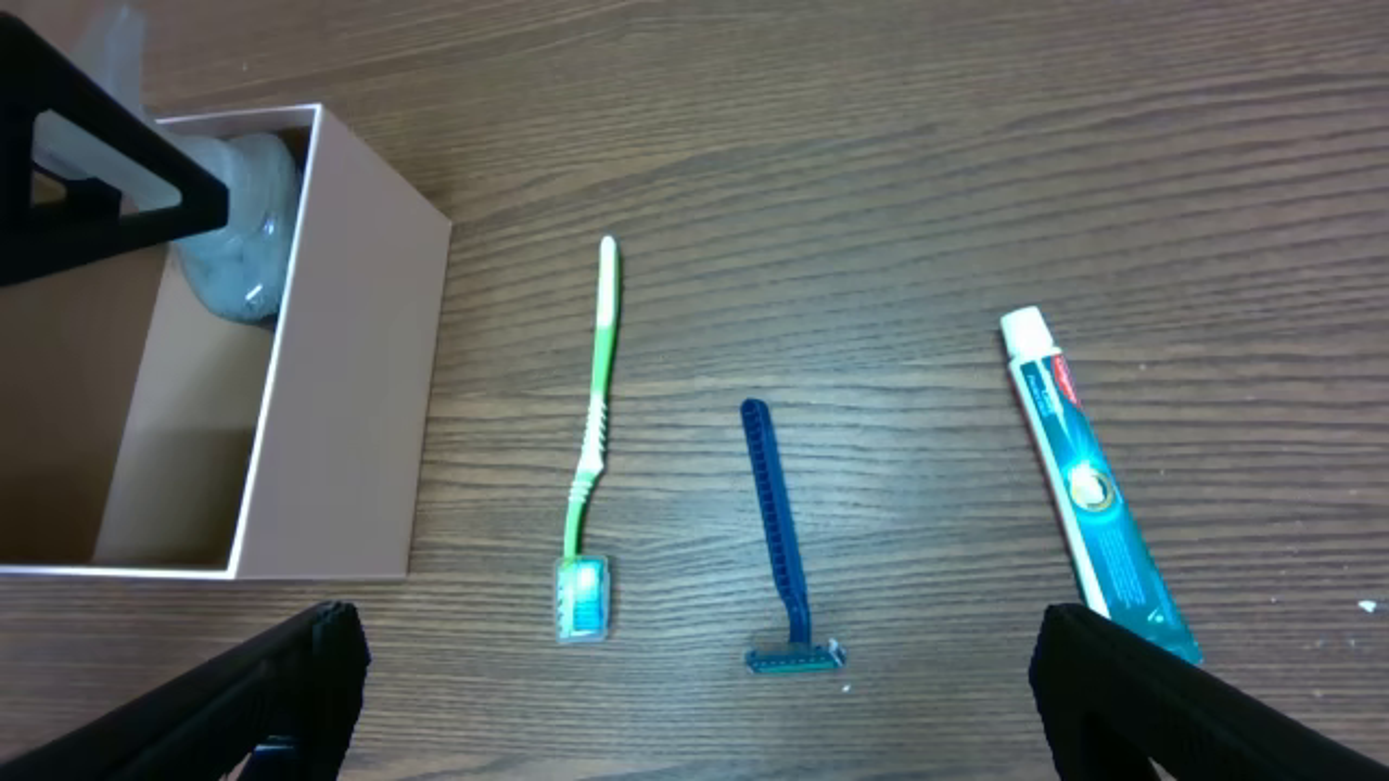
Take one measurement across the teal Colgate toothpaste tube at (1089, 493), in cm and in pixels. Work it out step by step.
True span ≈ 2.3 cm
Endpoints: (1057, 509), (1116, 482)
Span in pixels = √((1116 - 1057)² + (509 - 482)²) = 65 px
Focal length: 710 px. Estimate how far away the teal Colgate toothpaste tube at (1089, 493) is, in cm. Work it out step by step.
Depth = focal length × true span / span in pixels = 710 × 2.3 / 65 = 25.1 cm
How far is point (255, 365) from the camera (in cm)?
37.9
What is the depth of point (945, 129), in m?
0.337
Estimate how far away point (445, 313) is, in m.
0.365
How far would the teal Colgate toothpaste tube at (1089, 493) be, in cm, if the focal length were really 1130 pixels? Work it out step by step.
Depth = focal length × true span / span in pixels = 1130 × 2.3 / 65 = 40.0 cm
